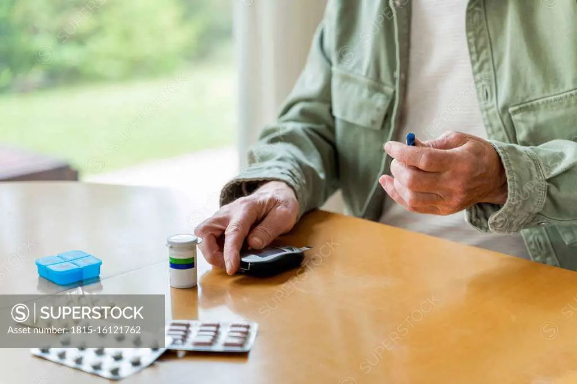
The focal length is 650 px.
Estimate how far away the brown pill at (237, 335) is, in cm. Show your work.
Endpoints: (227, 333), (248, 335)
Real size ≈ 2.4 cm
Apparent size = √((248 - 227)² + (335 - 333)²) = 21 px
Depth = focal length × real size / apparent size = 650 × 2.4 / 21 = 74.3 cm
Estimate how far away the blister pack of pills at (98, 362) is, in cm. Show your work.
Endpoints: (29, 351), (165, 351)
Real size ≈ 14.3 cm
Apparent size = 165 - 29 = 136 px
Depth = focal length × real size / apparent size = 650 × 14.3 / 136 = 68.3 cm
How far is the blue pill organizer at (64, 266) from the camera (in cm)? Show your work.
Endpoints: (37, 273), (101, 262)
Real size ≈ 9.2 cm
Apparent size = √((101 - 37)² + (273 - 262)²) = 65 px
Depth = focal length × real size / apparent size = 650 × 9.2 / 65 = 92.0 cm
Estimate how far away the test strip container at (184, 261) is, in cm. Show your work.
Endpoints: (183, 233), (182, 288)
Real size ≈ 7.4 cm
Apparent size = √((183 - 182)² + (288 - 233)²) = 55 px
Depth = focal length × real size / apparent size = 650 × 7.4 / 55 = 87.5 cm
